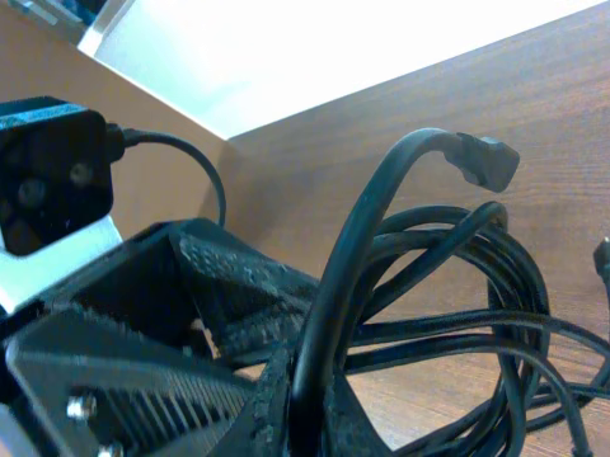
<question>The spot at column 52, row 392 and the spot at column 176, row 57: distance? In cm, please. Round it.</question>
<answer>83 centimetres</answer>
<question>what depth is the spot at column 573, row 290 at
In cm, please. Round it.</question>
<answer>38 centimetres</answer>
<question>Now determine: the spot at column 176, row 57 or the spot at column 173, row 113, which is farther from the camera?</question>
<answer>the spot at column 173, row 113</answer>
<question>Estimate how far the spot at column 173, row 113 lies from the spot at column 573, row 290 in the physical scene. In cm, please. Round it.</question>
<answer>92 centimetres</answer>
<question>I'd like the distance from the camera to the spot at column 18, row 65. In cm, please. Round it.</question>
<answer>81 centimetres</answer>
